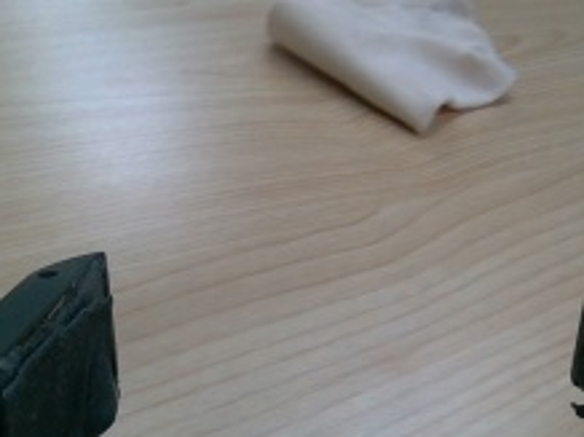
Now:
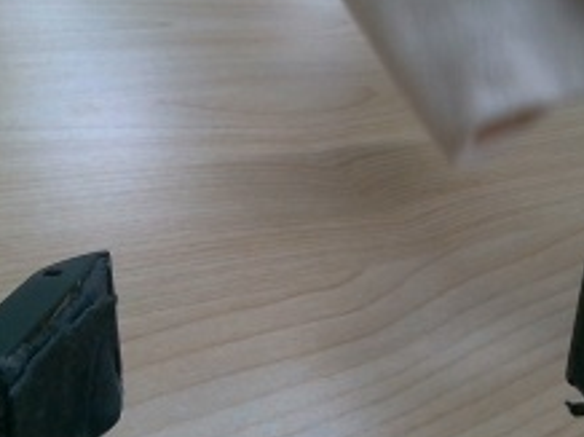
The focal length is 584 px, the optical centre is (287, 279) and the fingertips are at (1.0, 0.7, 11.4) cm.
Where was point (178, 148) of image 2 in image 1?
[202, 111]
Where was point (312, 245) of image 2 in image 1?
[328, 191]
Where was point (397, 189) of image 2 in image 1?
[409, 137]
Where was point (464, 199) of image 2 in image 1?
[473, 144]
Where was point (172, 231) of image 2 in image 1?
[201, 182]
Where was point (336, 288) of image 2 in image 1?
[351, 225]
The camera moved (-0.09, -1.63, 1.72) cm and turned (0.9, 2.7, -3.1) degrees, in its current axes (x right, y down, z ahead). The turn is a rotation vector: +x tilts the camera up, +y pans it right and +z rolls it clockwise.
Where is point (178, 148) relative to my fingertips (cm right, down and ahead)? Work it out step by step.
Match in image 1: (202, 111)
Lens distortion: small
Without the rotation = (202, 111) rotated by (-0.9, -2.7, 3.1) degrees = (183, 115)
Shift in y = 115 - 148 = -33 px
Pixels from centre = 115 - 279 = -164 px
Depth = (focal length · move down - pixels from centre · move ahead) / shift = (584 · (-1.63) - (-164) · 1.72) / (-33) = (-951.92 - (-282.08)) / (-33) = -669.84 / (-33) = 20.3 cm
Right of the camera = (x - centre x) · depth / focal length = (178 - 287) · 20.3 / 584 = -3.8 cm
Down from the camera = (y - centre y) · depth / focal length = (148 - 279) · 20.3 / 584 = -4.6 cm
Offset = (right, down, depth) - fingertips = (-3.8, -4.6, 20.3) - (1.0, 0.7, 11.4) = (-4.8, -5.3, 8.9) cm
Would closing now pinch that exact spot? no
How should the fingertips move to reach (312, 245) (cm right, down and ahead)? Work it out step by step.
Match in image 1: (328, 191)
Lens distortion: small
Without the rotation = (328, 191) rotated by (-0.9, -2.7, 3.1) degrees = (305, 202)
Shift in y = 202 - 245 = -43 px
Pixels from centre = 202 - 279 = -77 px
Depth = (focal length · move down - pixels from centre · move ahead) / shift = (584 · (-1.63) - (-77) · 1.72) / (-43) = (-951.92 - (-132.44)) / (-43) = -819.48 / (-43) = 19.1 cm
Right of the camera = (x - centre x) · depth / focal length = (312 - 287) · 19.1 / 584 = 0.8 cm
Down from the camera = (y - centre y) · depth / focal length = (245 - 279) · 19.1 / 584 = -1.1 cm
Offset = (right, down, depth) - fingertips = (0.8, -1.1, 19.1) - (1.0, 0.7, 11.4) = (-0.2, -1.8, 7.7) cm
Would closing now pinch that exact spot? no
